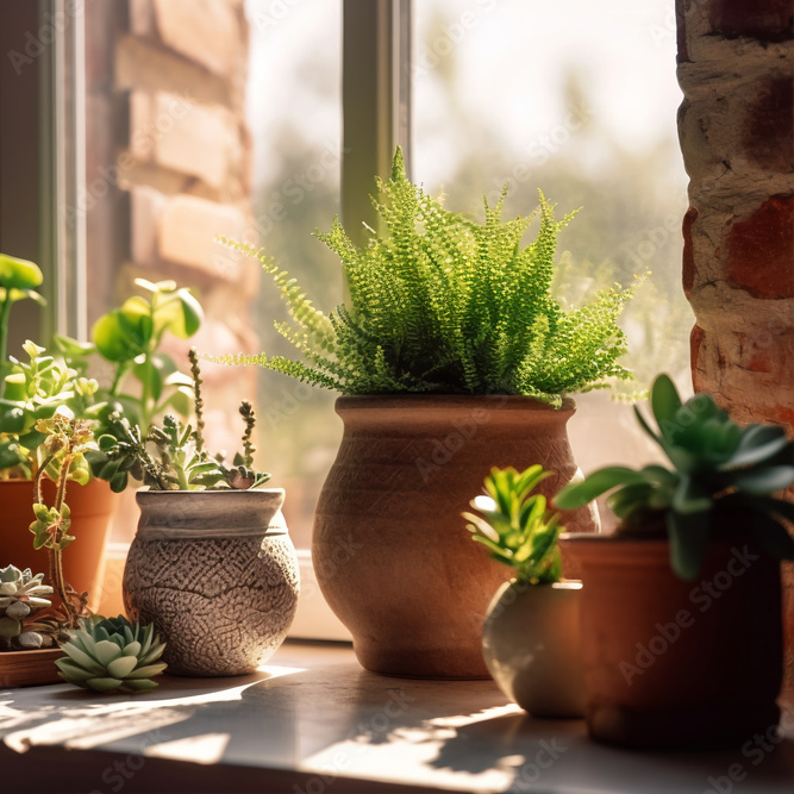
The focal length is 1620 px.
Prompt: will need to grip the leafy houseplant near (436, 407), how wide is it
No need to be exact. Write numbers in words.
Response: thirteen inches

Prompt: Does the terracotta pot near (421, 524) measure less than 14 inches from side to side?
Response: yes

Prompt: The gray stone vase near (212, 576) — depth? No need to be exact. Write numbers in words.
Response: forty-five inches

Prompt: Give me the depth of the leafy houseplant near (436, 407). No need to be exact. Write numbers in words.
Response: forty-four inches

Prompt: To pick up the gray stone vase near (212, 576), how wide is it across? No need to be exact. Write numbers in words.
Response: five inches

